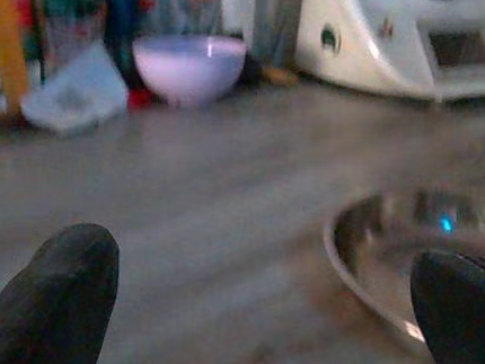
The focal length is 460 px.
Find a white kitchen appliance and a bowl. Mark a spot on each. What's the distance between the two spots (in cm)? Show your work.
White kitchen appliance: pixel (379, 34), depth ≈ 54.2 cm
Bowl: pixel (166, 70), depth ≈ 51.4 cm
Offset across the image ≈ 25.5 cm
Depth offset = 54.2 − 51.4 = 2.8 cm
Straight-line distance = √(offset across the image² + depth offset²) = √(25.5² + 2.8²) = 25.7 cm
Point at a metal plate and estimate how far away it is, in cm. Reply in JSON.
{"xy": [377, 237], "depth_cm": 26.6}
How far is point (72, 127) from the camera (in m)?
0.458
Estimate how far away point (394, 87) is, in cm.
55.5
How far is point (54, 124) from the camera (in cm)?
45.3
